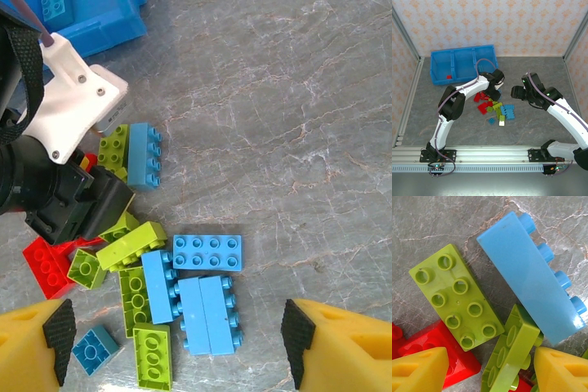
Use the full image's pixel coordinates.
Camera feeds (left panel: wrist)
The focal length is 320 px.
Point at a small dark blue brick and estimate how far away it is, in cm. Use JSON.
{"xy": [95, 348], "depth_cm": 30.6}
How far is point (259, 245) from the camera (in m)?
0.30
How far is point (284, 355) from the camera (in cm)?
27.6
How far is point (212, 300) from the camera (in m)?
0.27
